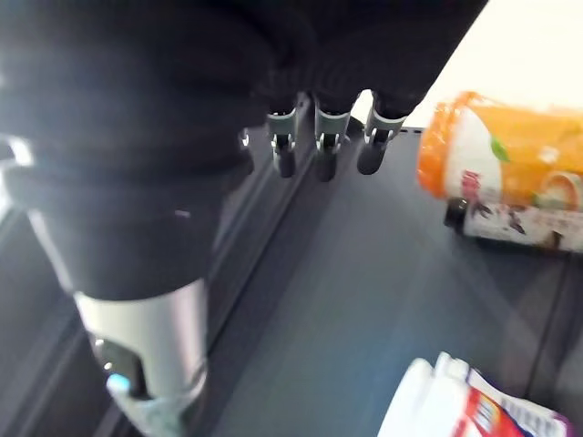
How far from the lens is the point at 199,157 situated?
49 millimetres

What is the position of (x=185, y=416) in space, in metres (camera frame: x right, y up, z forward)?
(-0.028, -0.054, 0.078)

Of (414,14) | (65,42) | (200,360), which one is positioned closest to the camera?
(65,42)

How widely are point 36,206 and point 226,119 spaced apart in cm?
3.7

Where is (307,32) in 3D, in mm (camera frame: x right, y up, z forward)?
(4, 39, 55)

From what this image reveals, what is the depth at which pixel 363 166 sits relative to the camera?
0.529ft

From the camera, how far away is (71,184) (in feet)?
0.151

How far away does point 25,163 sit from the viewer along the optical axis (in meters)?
0.046

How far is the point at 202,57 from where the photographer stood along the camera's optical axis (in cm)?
4.1

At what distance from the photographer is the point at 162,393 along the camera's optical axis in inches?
2.89

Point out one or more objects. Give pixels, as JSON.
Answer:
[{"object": "orange jar", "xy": [502, 164]}, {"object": "red-and-white canister", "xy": [455, 410]}]

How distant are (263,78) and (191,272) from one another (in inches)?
1.73

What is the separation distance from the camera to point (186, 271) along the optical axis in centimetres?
6.1

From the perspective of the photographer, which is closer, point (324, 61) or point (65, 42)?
point (65, 42)

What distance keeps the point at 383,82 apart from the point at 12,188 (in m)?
0.085

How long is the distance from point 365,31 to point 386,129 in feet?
0.262

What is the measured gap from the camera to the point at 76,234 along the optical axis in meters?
0.051

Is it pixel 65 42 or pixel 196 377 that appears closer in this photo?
pixel 65 42
